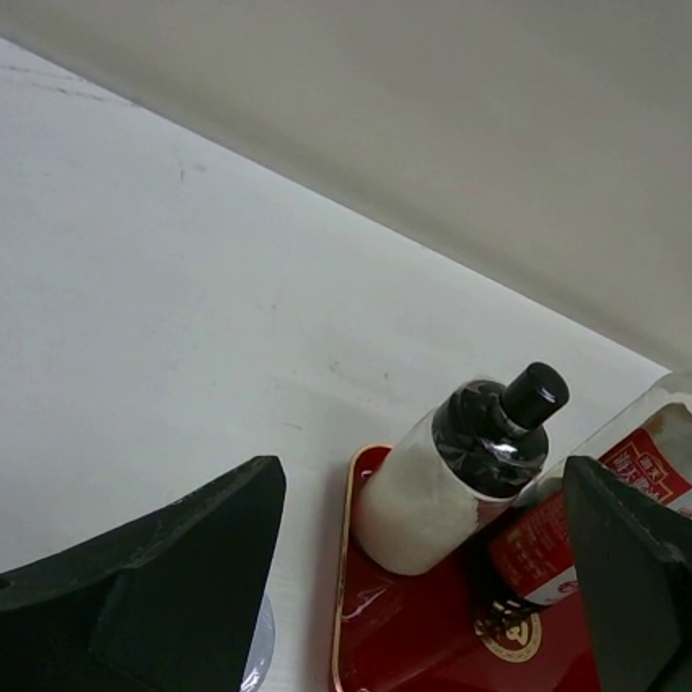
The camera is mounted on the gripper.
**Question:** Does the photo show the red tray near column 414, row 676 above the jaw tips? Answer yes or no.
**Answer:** no

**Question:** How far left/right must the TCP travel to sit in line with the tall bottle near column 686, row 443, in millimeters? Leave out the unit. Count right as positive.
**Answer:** +117

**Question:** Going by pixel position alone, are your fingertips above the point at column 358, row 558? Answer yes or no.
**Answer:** yes

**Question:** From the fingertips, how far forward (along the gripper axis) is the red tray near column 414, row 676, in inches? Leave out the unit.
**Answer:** 0.6

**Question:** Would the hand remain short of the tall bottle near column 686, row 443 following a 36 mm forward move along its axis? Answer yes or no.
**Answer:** yes

